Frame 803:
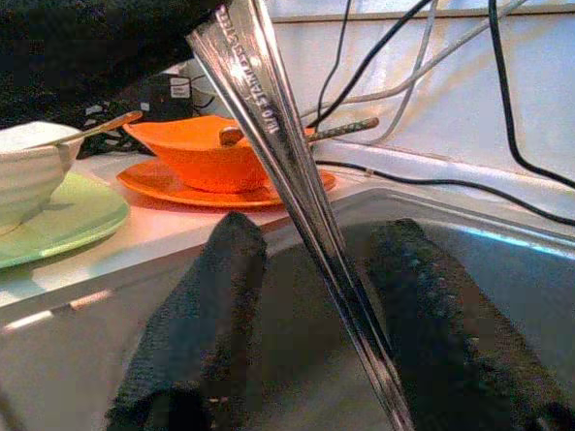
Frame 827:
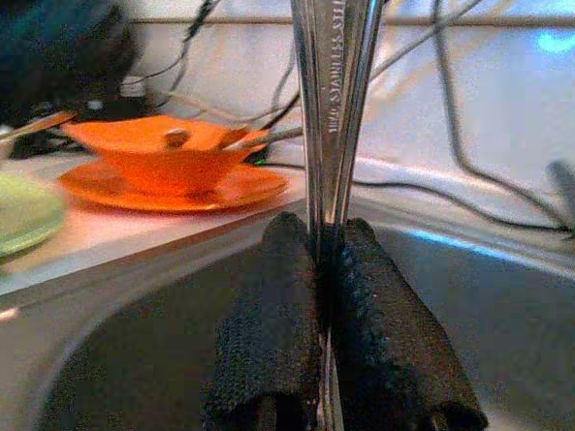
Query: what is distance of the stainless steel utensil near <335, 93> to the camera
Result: Measured from the camera, the stainless steel utensil near <335, 93> is 3.2 in away.
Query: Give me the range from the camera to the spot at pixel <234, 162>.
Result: Along the camera's viewing axis, the spot at pixel <234, 162> is 14.8 in out.
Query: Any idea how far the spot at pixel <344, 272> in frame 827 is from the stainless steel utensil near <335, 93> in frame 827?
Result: The distance of the spot at pixel <344, 272> in frame 827 from the stainless steel utensil near <335, 93> in frame 827 is about 1.5 in.
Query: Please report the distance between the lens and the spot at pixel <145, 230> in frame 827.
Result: The spot at pixel <145, 230> in frame 827 is at a depth of 12.4 in.
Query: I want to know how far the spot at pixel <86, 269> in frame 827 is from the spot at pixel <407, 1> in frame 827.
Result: Taking depth into account, the spot at pixel <86, 269> in frame 827 and the spot at pixel <407, 1> in frame 827 are 15.5 in apart.
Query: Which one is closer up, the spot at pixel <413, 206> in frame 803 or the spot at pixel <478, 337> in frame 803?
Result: The spot at pixel <413, 206> in frame 803 and the spot at pixel <478, 337> in frame 803 differ in depth, and the closer of them is the spot at pixel <478, 337> in frame 803.
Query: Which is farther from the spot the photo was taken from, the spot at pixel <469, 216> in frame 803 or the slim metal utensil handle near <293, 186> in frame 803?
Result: Of the spot at pixel <469, 216> in frame 803 and the slim metal utensil handle near <293, 186> in frame 803, the one with the larger depth is the spot at pixel <469, 216> in frame 803.
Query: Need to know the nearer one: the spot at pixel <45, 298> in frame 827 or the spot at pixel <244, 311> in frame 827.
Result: Of the spot at pixel <45, 298> in frame 827 and the spot at pixel <244, 311> in frame 827, the shallower in depth is the spot at pixel <244, 311> in frame 827.
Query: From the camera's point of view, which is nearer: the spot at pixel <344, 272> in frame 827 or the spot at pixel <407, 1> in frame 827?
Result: The spot at pixel <344, 272> in frame 827 and the spot at pixel <407, 1> in frame 827 differ in depth, and the closer of them is the spot at pixel <344, 272> in frame 827.
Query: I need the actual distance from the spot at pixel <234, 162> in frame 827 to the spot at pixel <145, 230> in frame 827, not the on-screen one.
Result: A straight line from the spot at pixel <234, 162> in frame 827 to the spot at pixel <145, 230> in frame 827 would be 4.2 in long.
